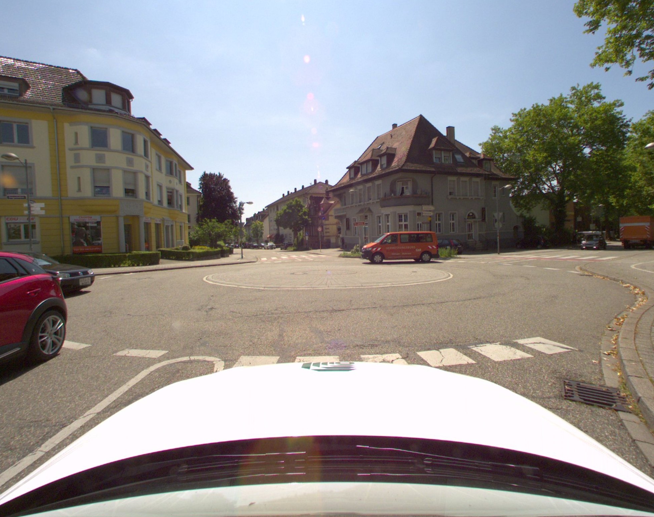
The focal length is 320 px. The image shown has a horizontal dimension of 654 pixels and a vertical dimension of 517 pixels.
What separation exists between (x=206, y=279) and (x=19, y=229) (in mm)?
19757

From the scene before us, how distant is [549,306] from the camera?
6.93 metres

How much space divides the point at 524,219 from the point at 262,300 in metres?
43.9

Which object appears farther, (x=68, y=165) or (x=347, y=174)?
(x=347, y=174)

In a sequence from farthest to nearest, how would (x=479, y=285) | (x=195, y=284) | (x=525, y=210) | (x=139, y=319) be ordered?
(x=525, y=210) → (x=195, y=284) → (x=479, y=285) → (x=139, y=319)

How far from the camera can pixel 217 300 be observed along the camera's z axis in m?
8.03

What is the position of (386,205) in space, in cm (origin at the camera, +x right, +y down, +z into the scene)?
(613, -547, 3332)

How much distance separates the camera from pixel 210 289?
385 inches

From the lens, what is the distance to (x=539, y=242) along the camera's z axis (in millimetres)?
37424

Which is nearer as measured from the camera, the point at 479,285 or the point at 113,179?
the point at 479,285

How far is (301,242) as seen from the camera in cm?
6326

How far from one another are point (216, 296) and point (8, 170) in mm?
23848

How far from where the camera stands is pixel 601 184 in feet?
114

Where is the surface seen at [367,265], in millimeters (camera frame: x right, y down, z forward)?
(2404, 349, 19423)

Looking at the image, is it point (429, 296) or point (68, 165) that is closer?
point (429, 296)

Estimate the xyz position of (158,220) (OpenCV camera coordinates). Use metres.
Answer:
(-16.50, -3.73, 31.44)

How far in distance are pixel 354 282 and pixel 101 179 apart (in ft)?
76.1

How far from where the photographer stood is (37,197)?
72.5ft

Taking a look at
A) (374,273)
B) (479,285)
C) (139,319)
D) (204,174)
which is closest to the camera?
(139,319)

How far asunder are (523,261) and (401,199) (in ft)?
48.7

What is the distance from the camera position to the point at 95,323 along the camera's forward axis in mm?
6299

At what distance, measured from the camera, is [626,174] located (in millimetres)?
35796

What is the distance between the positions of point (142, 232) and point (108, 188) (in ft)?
24.7
